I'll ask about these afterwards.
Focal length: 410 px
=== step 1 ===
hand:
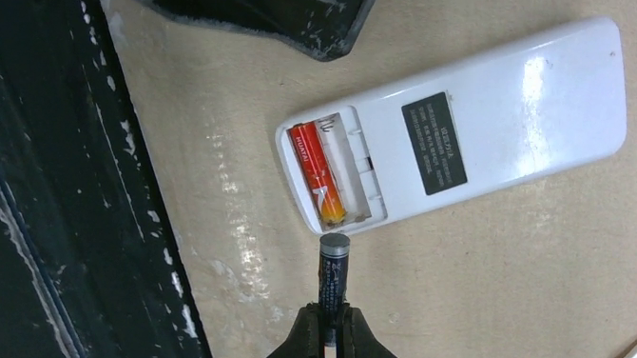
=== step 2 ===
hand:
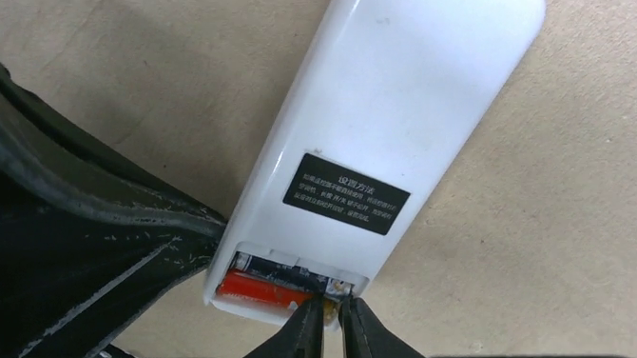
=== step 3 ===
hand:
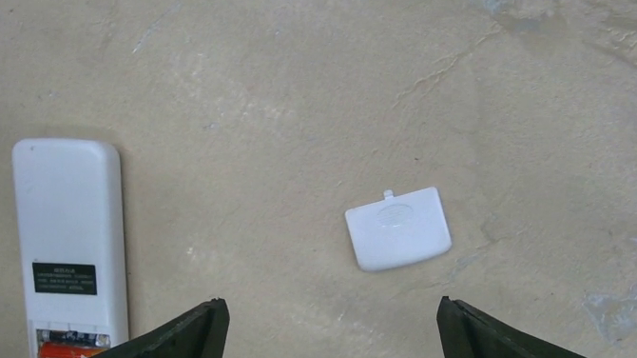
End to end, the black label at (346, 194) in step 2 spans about 3.6 centimetres.
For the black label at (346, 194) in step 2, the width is 1.7 centimetres.
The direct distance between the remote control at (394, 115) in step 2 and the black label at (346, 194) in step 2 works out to 2.8 centimetres.
